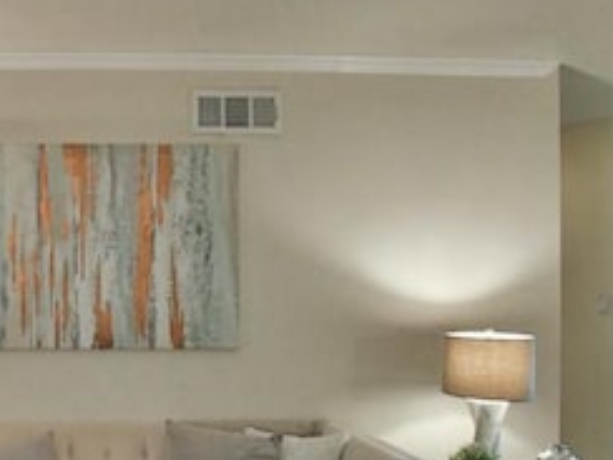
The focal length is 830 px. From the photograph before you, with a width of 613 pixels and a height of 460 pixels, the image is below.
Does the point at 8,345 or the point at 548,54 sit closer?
the point at 8,345

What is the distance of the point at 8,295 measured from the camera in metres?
3.55

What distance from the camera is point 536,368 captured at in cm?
414

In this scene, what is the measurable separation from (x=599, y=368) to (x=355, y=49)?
2.83 meters

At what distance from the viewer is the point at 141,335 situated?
3684mm

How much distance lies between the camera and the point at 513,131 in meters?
4.28

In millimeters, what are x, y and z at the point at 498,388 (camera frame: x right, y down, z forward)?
(759, 660, 3601)

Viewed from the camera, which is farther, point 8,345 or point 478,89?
point 478,89

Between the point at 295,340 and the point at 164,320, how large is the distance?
24.4 inches

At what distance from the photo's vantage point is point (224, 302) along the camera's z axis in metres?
3.80

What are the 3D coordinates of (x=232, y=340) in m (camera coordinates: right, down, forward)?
(-0.34, 0.51, 3.80)

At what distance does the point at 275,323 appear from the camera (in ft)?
12.7

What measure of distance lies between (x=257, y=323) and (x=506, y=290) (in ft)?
3.91

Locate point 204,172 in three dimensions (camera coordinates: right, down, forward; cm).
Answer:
(-47, -26, 383)

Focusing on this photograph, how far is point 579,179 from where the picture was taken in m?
5.85

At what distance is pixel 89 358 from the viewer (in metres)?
3.65

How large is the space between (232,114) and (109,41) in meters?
0.67

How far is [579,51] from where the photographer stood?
416 cm

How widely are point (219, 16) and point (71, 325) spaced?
1456 millimetres

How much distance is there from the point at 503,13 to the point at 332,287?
131 centimetres
